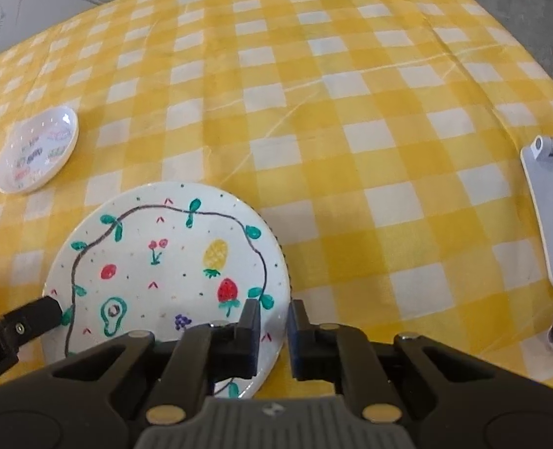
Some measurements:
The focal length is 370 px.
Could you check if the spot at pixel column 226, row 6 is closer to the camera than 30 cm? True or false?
false
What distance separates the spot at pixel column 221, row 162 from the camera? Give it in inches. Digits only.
9.9
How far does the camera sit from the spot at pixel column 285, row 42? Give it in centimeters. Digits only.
32.0
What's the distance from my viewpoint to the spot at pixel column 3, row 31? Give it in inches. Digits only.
51.4
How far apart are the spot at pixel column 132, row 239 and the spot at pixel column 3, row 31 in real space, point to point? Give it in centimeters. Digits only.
199.9
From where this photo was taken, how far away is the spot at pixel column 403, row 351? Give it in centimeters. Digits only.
8.1
